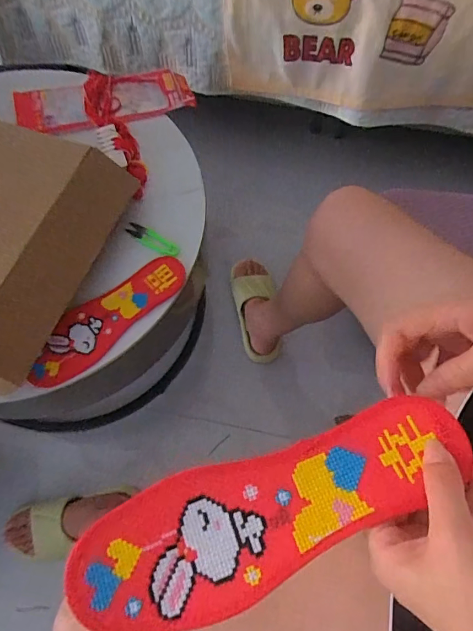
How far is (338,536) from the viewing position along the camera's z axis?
0.252 m

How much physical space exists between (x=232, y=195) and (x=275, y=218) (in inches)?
5.94

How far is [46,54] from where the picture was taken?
92.7cm

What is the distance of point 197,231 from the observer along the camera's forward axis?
2.056 feet

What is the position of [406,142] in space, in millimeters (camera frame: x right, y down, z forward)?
(425, -432, 1082)

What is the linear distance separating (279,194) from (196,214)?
0.590m

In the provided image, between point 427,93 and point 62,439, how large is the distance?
3.232 feet

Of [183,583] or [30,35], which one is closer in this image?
[183,583]

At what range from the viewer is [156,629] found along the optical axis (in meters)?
0.240

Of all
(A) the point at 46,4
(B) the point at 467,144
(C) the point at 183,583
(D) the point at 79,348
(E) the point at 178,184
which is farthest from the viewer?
(B) the point at 467,144

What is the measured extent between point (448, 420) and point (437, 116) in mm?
835

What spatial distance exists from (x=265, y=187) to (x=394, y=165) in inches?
13.32

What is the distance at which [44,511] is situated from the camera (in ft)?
2.484

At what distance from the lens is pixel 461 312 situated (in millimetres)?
282

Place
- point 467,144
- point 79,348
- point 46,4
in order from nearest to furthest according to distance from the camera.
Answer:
1. point 79,348
2. point 46,4
3. point 467,144

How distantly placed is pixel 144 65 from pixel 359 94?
45.6 centimetres

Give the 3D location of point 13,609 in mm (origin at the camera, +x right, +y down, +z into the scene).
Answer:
(-389, 513, 755)

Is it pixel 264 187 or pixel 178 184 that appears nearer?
pixel 178 184

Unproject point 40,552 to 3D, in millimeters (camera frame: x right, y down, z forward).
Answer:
(-335, 405, 739)

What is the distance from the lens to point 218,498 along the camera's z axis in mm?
269

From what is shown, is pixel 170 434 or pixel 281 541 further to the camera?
pixel 170 434

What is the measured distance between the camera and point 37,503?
76.6 centimetres

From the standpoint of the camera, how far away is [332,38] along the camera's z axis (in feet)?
2.646
